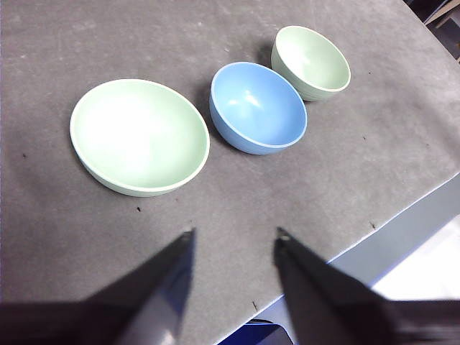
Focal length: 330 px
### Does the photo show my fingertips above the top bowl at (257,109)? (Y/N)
N.

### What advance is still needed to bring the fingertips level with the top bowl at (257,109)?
Around 14.4 in forward.

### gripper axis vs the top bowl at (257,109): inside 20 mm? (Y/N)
N

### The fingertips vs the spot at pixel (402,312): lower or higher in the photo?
In the photo, the fingertips appear higher than the spot at pixel (402,312).

